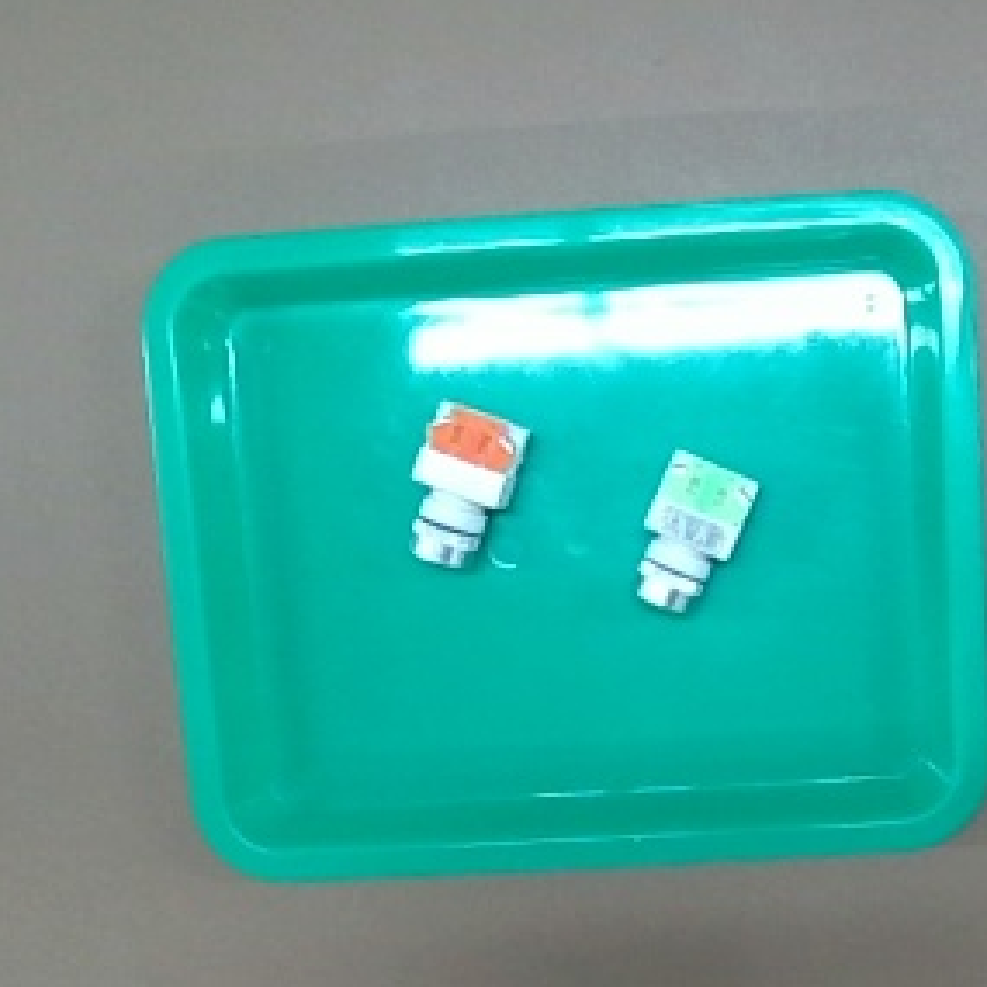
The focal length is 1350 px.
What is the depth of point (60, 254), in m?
0.56
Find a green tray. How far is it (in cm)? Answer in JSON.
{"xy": [396, 718], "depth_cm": 58.1}
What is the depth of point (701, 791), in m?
0.58
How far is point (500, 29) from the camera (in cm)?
54.6
